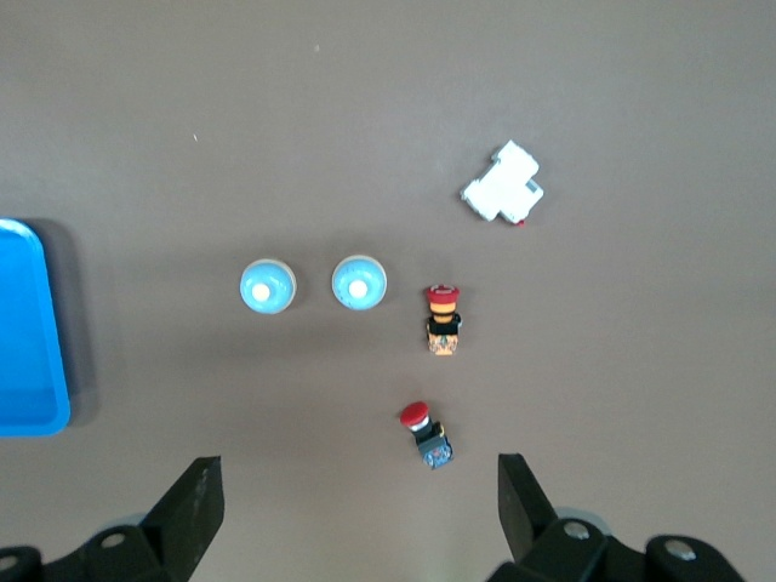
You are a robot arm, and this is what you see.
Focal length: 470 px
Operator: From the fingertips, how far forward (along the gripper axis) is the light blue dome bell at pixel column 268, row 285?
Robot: 0.359 m
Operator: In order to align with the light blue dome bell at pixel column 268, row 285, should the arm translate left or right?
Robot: left
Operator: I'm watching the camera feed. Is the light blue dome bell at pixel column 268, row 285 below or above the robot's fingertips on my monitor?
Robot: above
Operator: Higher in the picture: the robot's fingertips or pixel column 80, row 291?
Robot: pixel column 80, row 291
